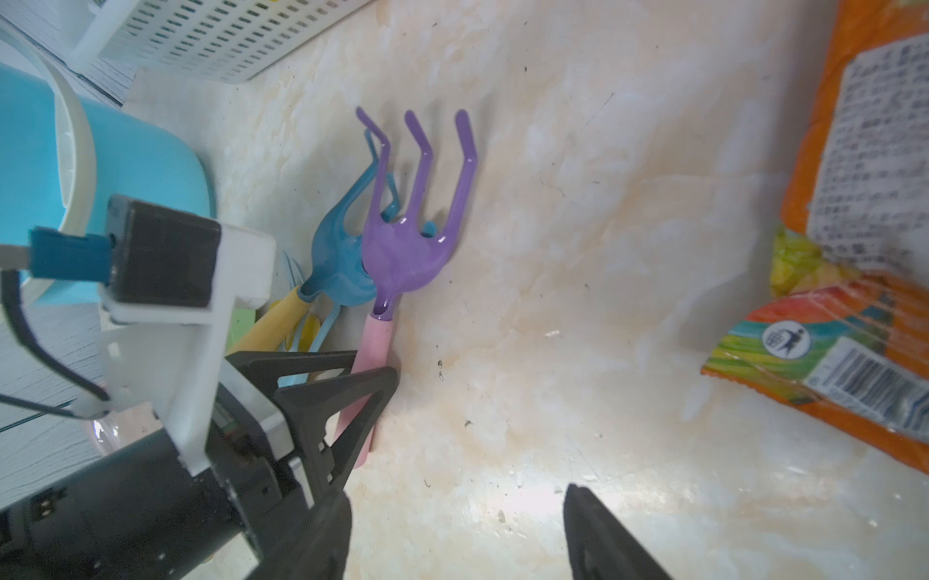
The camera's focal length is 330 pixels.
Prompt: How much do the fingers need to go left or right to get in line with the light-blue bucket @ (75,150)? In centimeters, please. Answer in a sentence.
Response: The side-to-side move that centers the gripper on the light-blue bucket @ (75,150) is 26.6 centimeters left.

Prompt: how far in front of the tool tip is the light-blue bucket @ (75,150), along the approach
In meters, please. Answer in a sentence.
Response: The forward offset of the light-blue bucket @ (75,150) from the gripper's fingertips along the gripper's axis is 0.182 meters.

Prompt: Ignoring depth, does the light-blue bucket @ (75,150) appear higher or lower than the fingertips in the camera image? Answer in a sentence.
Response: The light-blue bucket @ (75,150) is higher in the camera image.

